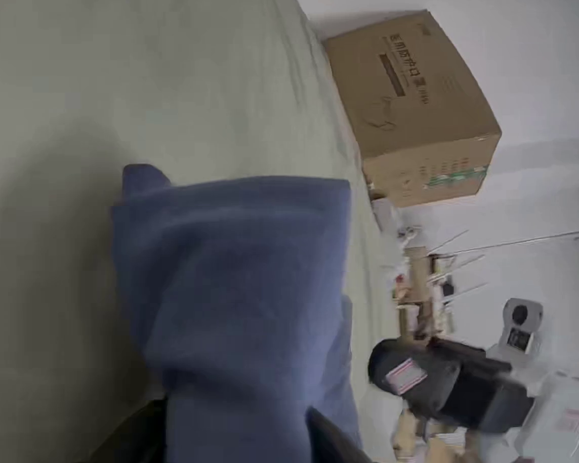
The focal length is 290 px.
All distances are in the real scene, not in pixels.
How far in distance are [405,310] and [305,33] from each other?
1179 millimetres

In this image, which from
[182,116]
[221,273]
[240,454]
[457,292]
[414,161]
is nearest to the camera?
[240,454]

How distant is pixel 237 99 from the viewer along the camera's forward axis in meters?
0.208

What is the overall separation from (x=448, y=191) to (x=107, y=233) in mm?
1304

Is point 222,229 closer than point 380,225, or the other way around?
point 222,229

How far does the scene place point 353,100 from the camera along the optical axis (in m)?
0.947

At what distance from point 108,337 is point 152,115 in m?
0.103

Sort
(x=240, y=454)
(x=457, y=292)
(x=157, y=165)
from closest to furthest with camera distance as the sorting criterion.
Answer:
(x=240, y=454), (x=157, y=165), (x=457, y=292)

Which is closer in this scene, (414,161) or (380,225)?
(414,161)

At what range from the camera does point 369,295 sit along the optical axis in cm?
52.6

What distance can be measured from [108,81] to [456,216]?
2498 mm

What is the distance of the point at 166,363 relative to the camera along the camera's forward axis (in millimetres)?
72

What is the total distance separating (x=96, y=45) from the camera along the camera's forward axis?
95mm

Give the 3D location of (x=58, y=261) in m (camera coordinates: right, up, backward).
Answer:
(-0.072, -0.007, -0.070)

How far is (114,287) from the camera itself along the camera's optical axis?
0.088 meters

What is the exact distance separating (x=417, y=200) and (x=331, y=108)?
30.23 inches

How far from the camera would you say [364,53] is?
0.968 m

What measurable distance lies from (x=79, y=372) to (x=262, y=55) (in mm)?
339

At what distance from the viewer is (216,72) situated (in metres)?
0.189

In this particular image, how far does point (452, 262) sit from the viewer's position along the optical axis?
107.85 inches

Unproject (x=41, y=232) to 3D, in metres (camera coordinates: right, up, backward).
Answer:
(-0.075, 0.002, -0.066)

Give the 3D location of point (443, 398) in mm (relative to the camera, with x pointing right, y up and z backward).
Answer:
(98, -94, -141)

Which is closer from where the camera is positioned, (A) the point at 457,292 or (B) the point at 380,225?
(B) the point at 380,225
